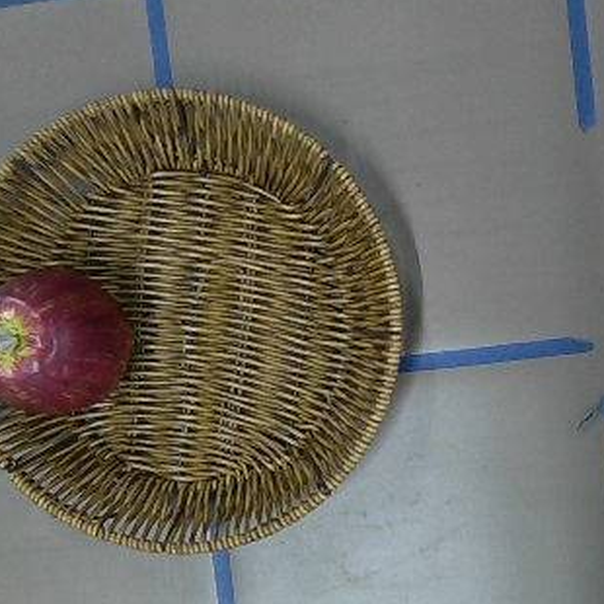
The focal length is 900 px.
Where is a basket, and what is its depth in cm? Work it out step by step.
Location: (240, 248)
Opposite edges: (176, 90), (176, 552)
Span in pixels = 552 - 90 = 462 px
Actual span ~ 25.2 cm
Depth = focal length * actual span / span in pixels = 900 * 25.2 / 462 = 49.1 cm
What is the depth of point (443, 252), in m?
0.518
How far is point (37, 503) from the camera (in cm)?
50.0
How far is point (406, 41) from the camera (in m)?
0.514
